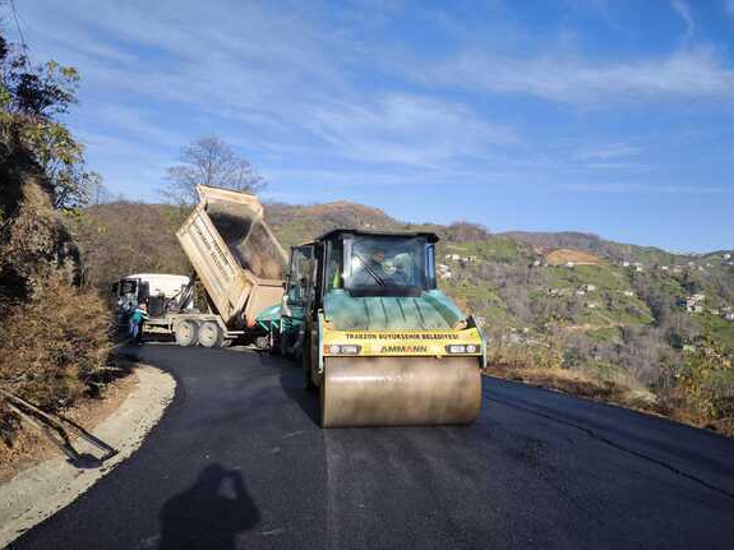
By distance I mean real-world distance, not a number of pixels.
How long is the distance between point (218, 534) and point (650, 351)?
2958 centimetres

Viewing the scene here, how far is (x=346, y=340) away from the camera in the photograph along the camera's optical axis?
19.2 ft

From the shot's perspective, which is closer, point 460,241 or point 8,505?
point 8,505

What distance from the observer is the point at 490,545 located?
135 inches

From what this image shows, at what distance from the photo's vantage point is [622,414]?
8.09m

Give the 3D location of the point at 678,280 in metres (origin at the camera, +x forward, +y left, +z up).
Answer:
(59.66, -35.08, -0.58)

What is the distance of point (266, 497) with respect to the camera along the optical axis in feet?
13.7

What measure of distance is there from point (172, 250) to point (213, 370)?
24.0 meters

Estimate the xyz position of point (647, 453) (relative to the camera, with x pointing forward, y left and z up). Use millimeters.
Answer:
(5688, -3010, -1916)

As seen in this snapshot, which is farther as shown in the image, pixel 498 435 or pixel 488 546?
pixel 498 435

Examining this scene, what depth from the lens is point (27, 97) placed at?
10.8 m

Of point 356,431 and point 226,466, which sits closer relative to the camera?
point 226,466

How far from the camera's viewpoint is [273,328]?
1372 centimetres

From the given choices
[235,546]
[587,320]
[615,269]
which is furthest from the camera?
[615,269]

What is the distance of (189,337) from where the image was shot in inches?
633

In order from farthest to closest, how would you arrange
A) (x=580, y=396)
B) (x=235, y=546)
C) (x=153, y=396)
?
(x=580, y=396) → (x=153, y=396) → (x=235, y=546)

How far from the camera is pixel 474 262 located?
5993cm

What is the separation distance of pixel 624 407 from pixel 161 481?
24.7 ft

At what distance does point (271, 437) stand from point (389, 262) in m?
2.85

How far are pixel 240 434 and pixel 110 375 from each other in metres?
3.57

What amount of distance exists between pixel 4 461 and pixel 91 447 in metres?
0.89

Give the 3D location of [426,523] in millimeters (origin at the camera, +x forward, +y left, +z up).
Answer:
(3736, -418, -1727)

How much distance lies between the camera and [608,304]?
158 ft
